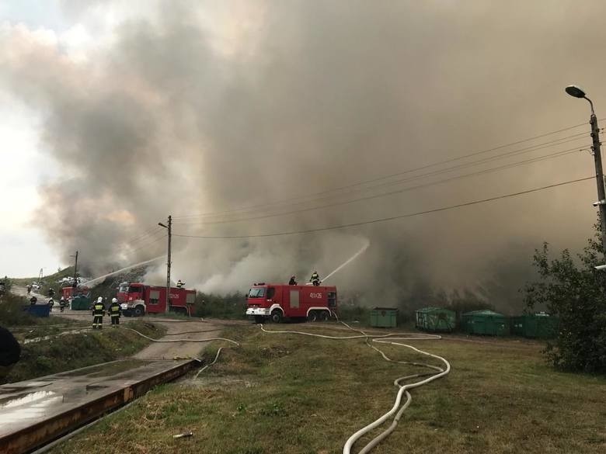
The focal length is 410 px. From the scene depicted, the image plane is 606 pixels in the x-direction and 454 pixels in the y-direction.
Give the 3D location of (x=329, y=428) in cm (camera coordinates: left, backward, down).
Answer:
(-36, -560, 274)

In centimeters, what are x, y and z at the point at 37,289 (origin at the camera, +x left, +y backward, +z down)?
(4903, -7612, 1149)

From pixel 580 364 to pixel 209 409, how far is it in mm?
9947

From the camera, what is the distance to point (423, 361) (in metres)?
11.9

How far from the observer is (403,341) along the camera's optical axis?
717 inches

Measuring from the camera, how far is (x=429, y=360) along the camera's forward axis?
12.0 m

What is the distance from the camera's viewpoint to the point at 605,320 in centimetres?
1052

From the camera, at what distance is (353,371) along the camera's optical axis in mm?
10727

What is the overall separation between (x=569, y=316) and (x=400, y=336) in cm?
1036

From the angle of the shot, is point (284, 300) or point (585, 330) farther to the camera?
point (284, 300)

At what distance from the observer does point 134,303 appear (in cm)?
3634

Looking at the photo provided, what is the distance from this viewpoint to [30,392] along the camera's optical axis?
26.2 ft

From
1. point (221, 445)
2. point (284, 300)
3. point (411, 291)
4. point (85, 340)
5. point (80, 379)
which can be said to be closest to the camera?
point (221, 445)

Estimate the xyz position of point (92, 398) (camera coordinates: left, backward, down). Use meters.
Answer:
(3.65, -7.15, 2.98)

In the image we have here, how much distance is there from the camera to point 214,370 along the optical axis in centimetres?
1206

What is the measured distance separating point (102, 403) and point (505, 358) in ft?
40.5

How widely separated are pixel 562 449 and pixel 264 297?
2472 centimetres

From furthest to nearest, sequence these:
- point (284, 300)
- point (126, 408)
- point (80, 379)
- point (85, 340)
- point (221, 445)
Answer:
point (284, 300), point (85, 340), point (80, 379), point (126, 408), point (221, 445)

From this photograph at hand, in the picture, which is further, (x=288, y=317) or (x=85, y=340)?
(x=288, y=317)

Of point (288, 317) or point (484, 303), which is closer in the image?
point (288, 317)

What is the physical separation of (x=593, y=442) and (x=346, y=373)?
6.15 m

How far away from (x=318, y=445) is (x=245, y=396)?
3375 mm

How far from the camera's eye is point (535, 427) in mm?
5430
